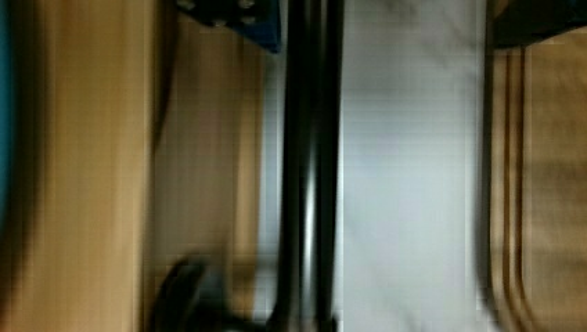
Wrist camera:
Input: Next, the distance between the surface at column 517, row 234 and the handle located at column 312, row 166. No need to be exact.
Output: 12 centimeters.
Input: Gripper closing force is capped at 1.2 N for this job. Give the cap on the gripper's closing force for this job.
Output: 1.2 N
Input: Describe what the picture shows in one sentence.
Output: A blurry close-up shows a shiny black vertical bar beside a pale grey-white panel, with brown wood-like surfaces on both sides and dark gripper parts at the top edge.
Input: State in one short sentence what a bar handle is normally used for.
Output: It is gripped to pull or push something, such as a door or drawer, open or closed.
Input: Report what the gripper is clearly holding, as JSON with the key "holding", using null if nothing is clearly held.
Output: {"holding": null}
